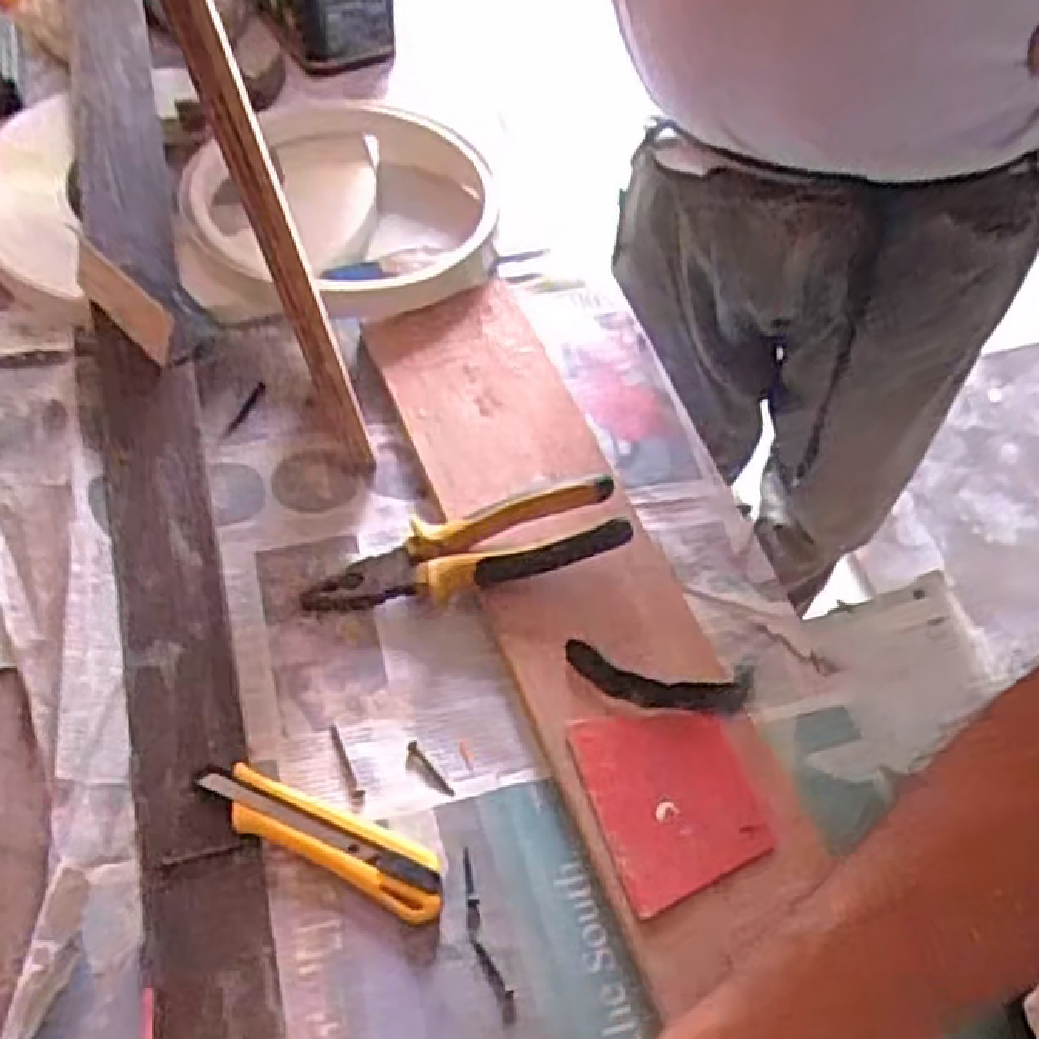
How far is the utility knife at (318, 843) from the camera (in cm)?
56.8
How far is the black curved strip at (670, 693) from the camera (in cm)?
60.6
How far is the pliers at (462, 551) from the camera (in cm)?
64.5
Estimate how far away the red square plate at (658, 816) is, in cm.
57.8
